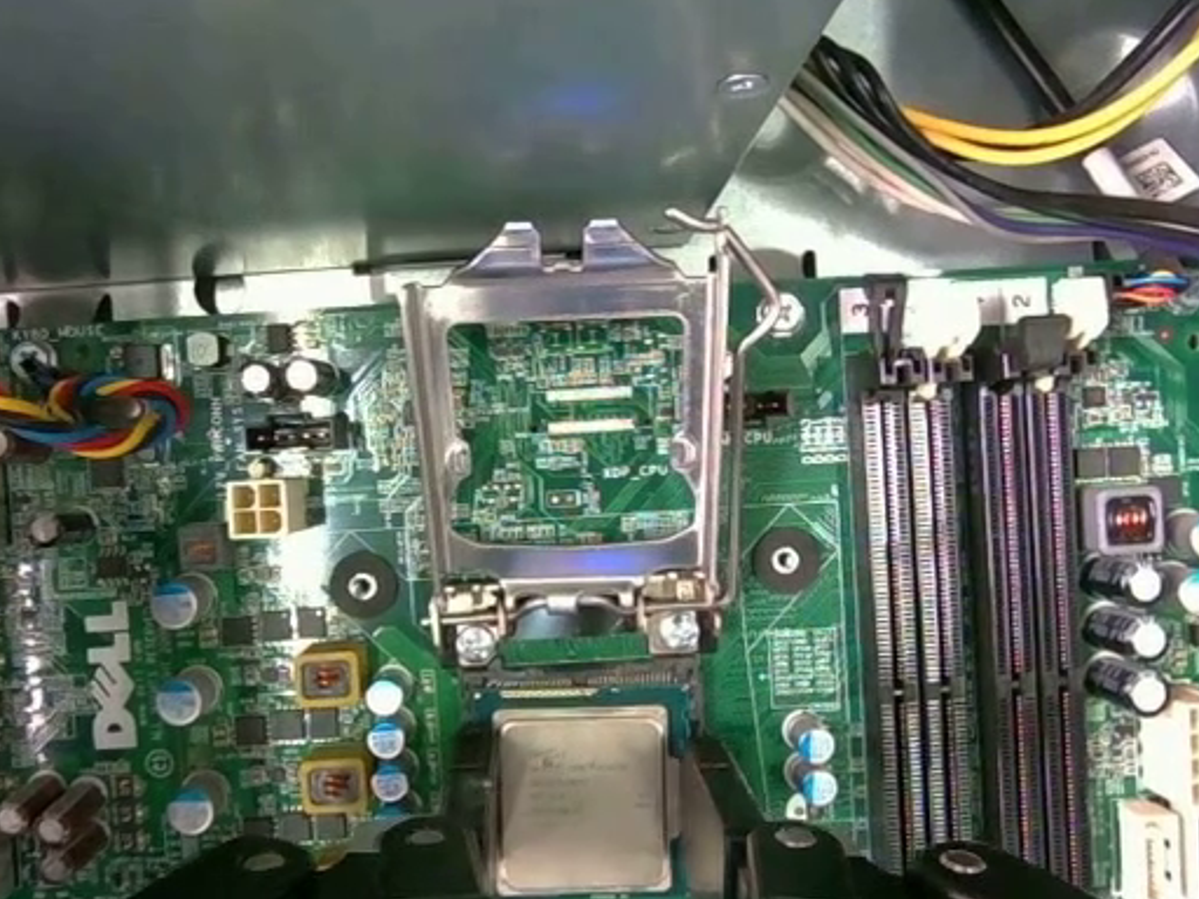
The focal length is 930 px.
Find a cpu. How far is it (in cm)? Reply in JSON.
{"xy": [579, 794], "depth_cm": 16.1}
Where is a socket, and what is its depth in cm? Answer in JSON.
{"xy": [619, 673], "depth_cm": 16.4}
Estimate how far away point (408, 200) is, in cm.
13.3
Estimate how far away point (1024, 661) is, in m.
0.161
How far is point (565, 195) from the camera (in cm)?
13.5
